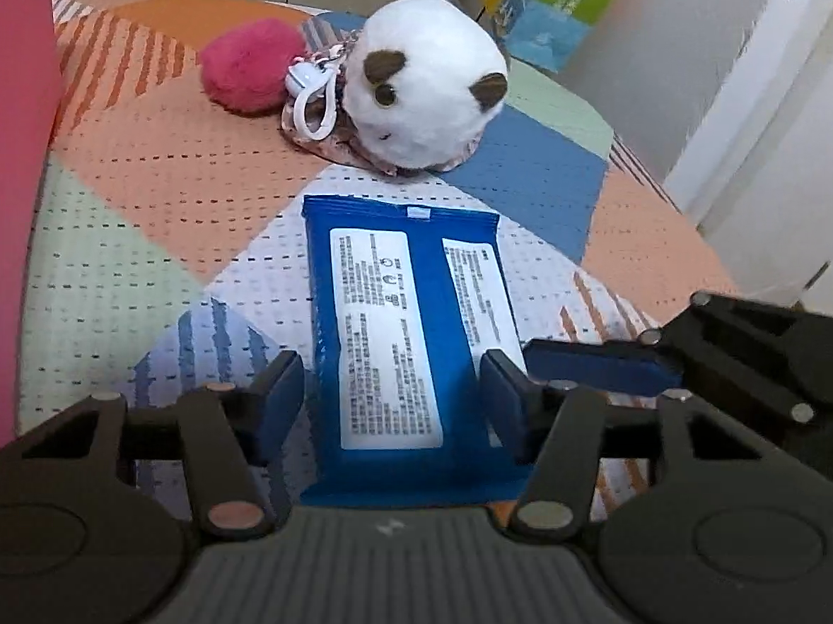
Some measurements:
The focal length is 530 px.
Suppose the red pompom @ column 245, row 63 gets towed away from the white plush animal @ column 426, row 73. Which side of the red pompom @ column 245, row 63 is at the front, right or left?
left
Taking error as where the robot ended minus where it should be, in image x increasing rightward: if it should be at the red pompom @ column 245, row 63 but ended at the white plush animal @ column 426, row 73, is the error positive or negative?
positive
